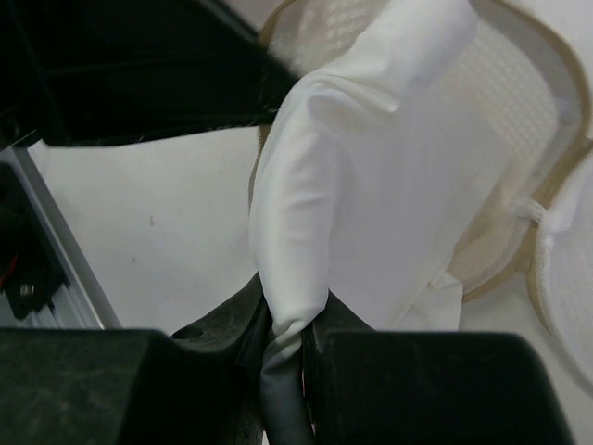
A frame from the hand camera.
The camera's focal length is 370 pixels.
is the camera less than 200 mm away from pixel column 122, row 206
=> no
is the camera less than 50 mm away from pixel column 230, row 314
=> no
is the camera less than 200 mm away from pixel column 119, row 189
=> no
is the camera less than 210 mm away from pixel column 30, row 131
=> yes
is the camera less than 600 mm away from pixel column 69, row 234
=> yes
